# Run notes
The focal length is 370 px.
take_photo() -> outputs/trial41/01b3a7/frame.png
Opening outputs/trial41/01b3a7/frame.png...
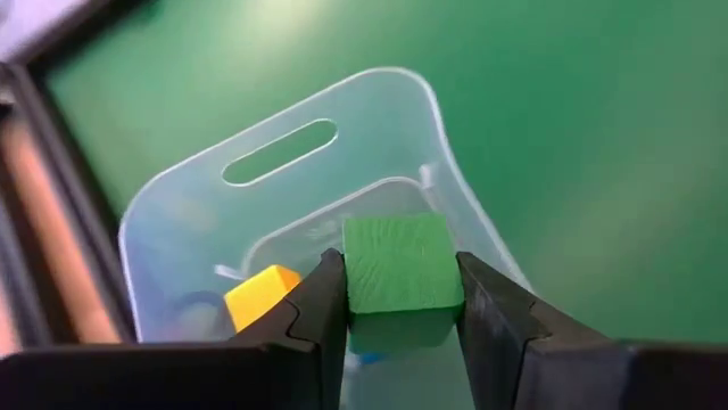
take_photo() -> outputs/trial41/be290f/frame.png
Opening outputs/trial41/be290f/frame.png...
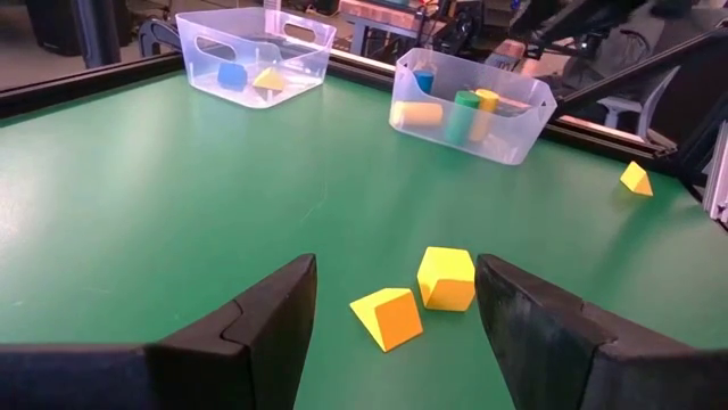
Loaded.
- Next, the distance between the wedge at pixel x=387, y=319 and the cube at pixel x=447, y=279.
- 0.047 m or so.
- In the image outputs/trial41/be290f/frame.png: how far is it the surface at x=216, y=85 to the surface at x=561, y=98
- It's about 0.493 m.
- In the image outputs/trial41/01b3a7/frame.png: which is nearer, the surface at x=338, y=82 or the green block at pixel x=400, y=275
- The green block at pixel x=400, y=275 is closest.
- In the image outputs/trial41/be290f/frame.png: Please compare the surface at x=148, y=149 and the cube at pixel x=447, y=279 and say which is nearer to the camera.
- Looks like the cube at pixel x=447, y=279.
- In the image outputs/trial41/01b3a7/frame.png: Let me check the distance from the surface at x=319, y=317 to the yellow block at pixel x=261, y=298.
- Somewhere around 0.123 m.
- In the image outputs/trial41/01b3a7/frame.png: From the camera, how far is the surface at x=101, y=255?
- About 0.235 m from the camera.
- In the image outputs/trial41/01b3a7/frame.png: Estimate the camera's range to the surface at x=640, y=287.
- That's 0.182 m.
